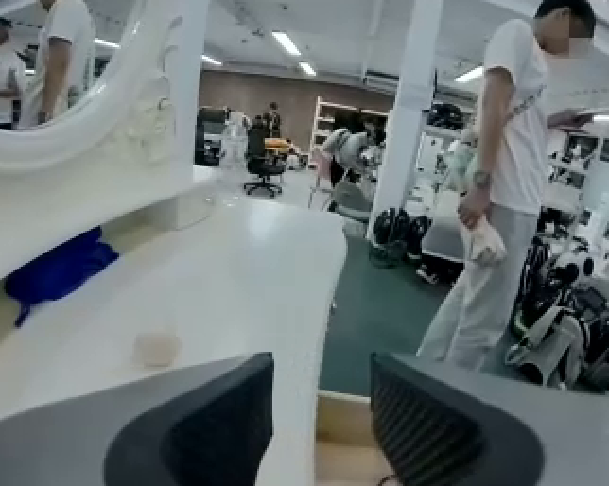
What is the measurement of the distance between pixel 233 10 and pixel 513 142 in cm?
429.1

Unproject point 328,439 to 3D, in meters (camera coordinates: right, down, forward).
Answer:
(0.027, 0.256, 0.336)

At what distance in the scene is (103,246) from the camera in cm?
38.5

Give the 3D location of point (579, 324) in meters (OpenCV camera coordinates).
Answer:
(1.294, 0.423, 1.011)

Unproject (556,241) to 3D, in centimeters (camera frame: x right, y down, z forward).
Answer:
(258.3, 3.5, 233.3)

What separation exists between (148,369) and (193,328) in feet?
0.23

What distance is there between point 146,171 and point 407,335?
1473 mm

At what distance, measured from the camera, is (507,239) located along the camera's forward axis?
71.5 centimetres

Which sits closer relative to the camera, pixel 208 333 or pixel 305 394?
pixel 305 394

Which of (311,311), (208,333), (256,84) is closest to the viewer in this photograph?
(208,333)

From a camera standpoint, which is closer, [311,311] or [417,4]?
[311,311]

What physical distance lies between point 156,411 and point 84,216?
1.112 feet

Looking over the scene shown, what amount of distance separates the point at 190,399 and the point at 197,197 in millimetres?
523

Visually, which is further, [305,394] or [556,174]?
[556,174]

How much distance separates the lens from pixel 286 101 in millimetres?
4696

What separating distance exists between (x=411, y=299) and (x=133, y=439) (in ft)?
6.54

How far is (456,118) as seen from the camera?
2.27 metres

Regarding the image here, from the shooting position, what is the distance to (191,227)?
545 millimetres

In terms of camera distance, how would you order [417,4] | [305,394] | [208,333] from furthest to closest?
[417,4] → [208,333] → [305,394]

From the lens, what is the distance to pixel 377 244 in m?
2.37

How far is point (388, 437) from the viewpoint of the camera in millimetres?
100

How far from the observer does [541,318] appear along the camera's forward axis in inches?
46.59

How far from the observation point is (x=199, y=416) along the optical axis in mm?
73
